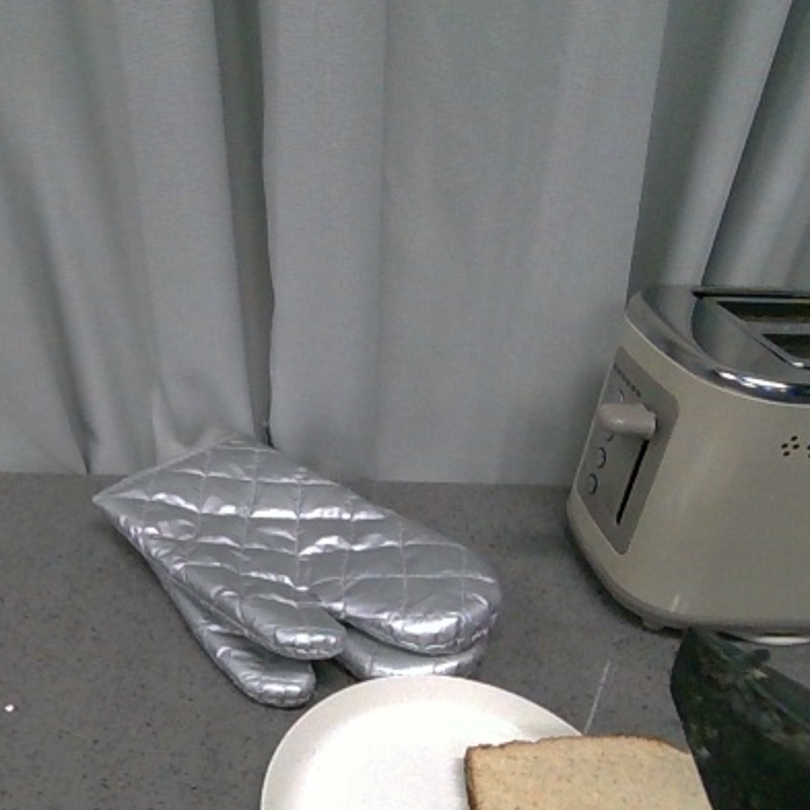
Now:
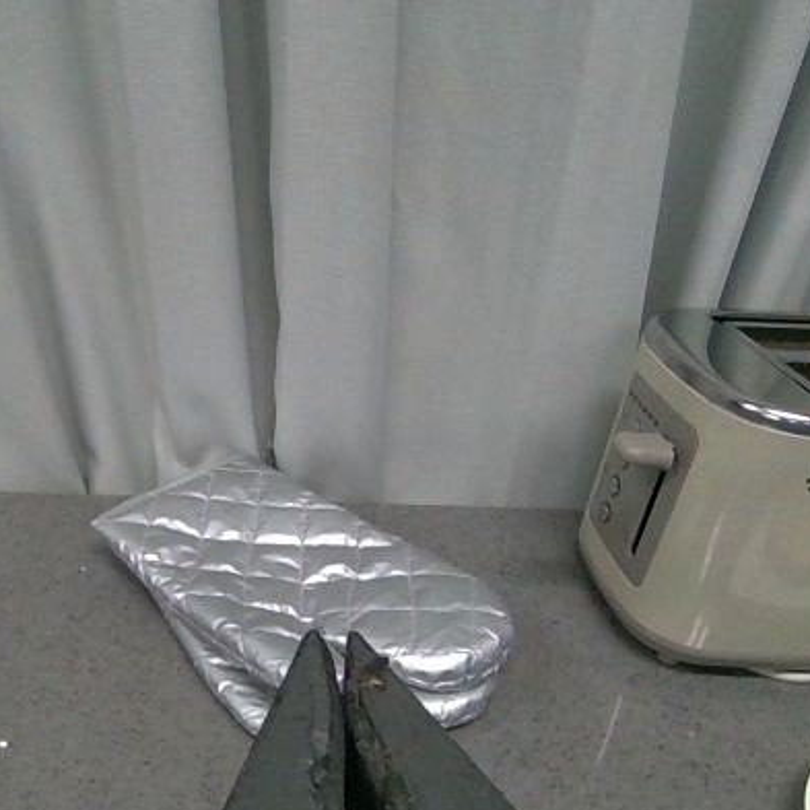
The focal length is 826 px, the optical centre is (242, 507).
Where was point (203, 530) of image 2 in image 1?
[201, 505]
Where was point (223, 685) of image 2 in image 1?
[222, 650]
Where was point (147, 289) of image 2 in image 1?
[144, 271]
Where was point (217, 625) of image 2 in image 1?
[215, 593]
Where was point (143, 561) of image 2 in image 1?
[143, 534]
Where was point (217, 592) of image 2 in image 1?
[215, 562]
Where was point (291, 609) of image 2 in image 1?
[287, 578]
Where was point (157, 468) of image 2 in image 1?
[156, 447]
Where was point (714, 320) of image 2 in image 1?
[695, 295]
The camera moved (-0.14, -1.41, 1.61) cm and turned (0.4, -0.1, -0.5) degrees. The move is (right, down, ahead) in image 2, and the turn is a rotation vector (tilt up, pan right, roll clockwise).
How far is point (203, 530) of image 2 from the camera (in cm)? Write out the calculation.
Match in image 1: (201, 505)
Lens distortion: small
Corrected for the turn = (201, 505) rotated by (-0.4, 0.1, 0.5) degrees = (202, 510)
Disparity in y = 510 - 530 = -20 px
Pixels from centre = 510 - 507 = 3 px
Depth = (focal length · move down - pixels from centre · move ahead) / disparity = (826 · (-1.41) - 3 · 1.61) / (-20) = (-1164.66 - 4.83) / (-20) = -1169.49 / (-20) = 58.5 cm
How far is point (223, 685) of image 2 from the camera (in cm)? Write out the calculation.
Match in image 1: (222, 650)
Lens distortion: small
Corrected for the turn = (222, 650) rotated by (-0.4, 0.1, 0.5) degrees = (222, 656)
Disparity in y = 656 - 685 = -29 px
Pixels from centre = 656 - 507 = 149 px
Depth = (focal length · move down - pixels from centre · move ahead) / disparity = (826 · (-1.41) - 149 · 1.61) / (-29) = (-1164.66 - 239.89) / (-29) = -1404.55 / (-29) = 48.4 cm
